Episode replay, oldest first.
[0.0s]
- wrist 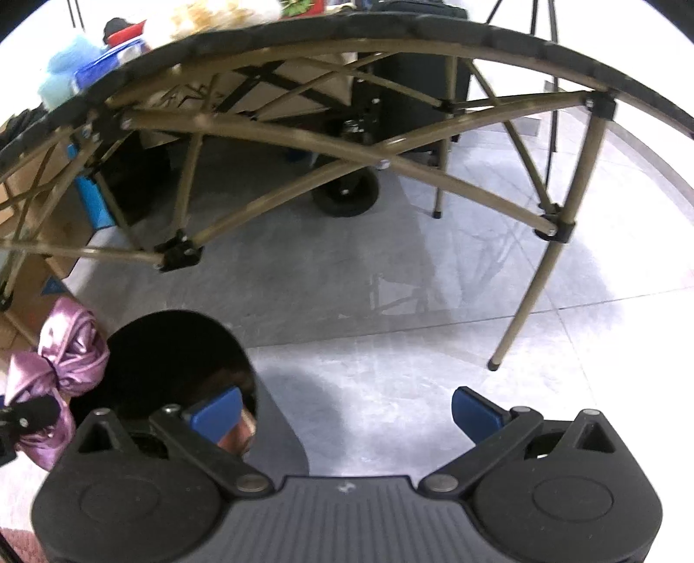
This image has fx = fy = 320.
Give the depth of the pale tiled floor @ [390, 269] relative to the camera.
About 26.9 inches.
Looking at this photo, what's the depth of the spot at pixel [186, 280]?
About 27.7 inches.
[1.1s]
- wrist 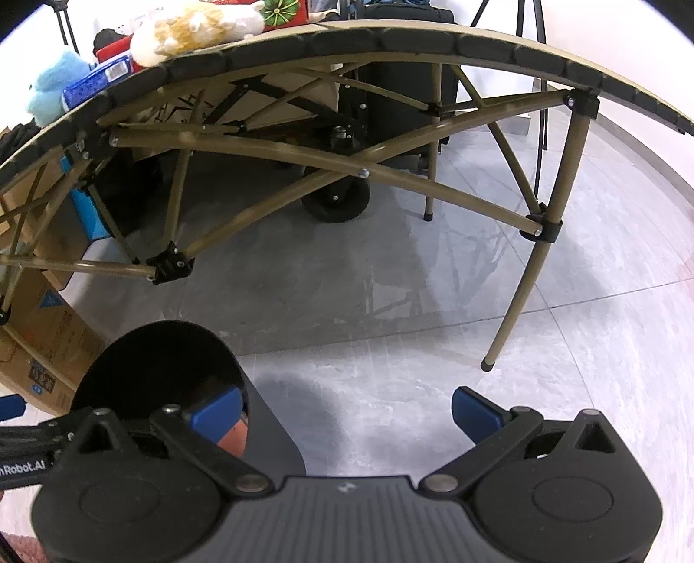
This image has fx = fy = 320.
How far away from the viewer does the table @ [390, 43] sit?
About 3.9 inches.
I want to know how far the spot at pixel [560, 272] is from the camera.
About 26.1 inches.
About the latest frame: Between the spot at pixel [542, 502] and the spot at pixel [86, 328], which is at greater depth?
The spot at pixel [86, 328].
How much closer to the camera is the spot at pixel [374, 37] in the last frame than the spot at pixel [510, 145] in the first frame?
38.6 inches.
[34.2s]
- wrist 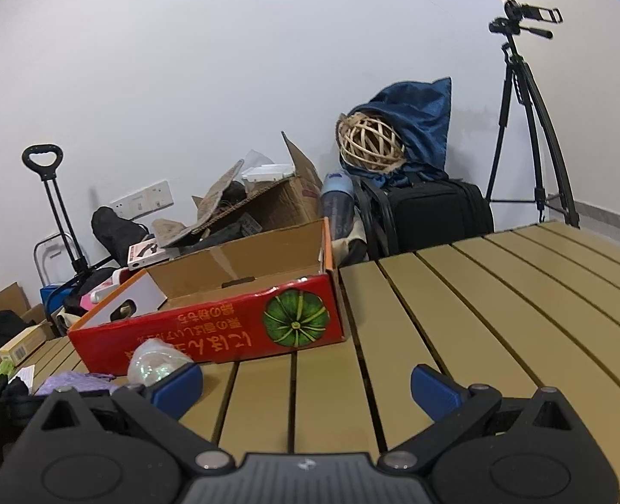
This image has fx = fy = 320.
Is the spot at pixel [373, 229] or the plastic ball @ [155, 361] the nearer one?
The plastic ball @ [155, 361].
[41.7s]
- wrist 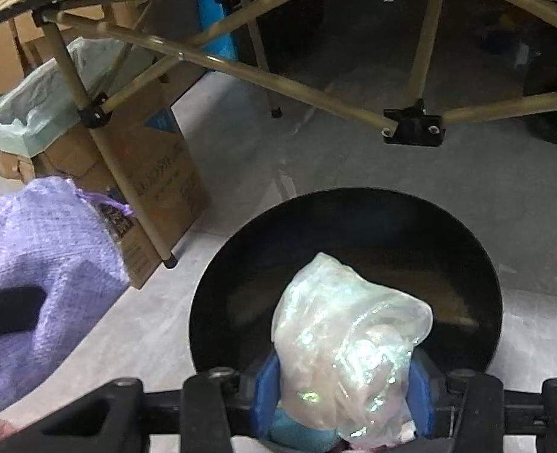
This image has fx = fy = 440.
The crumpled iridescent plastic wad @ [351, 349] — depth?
About 4.8 inches.
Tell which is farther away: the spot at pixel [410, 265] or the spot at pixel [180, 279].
The spot at pixel [180, 279].
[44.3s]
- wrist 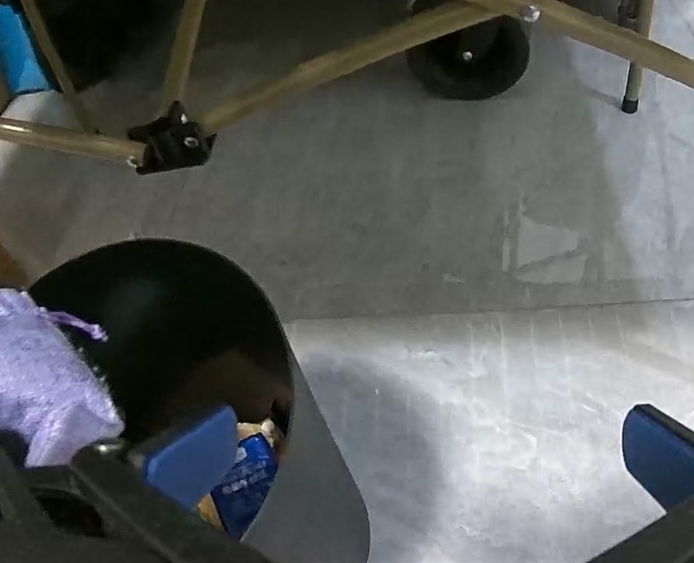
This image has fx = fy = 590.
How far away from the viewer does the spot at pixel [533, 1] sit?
About 8.9 inches.
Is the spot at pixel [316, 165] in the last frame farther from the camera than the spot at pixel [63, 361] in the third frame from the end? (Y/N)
Y.
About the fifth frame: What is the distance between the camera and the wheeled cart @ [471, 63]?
About 29.1 inches.
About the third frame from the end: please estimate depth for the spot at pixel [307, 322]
About 11.0 inches.
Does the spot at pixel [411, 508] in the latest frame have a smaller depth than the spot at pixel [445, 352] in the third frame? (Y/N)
N.
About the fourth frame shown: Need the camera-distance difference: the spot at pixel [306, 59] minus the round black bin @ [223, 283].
About 31.0 inches.
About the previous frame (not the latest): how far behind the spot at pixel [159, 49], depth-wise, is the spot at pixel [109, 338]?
About 11.6 inches.
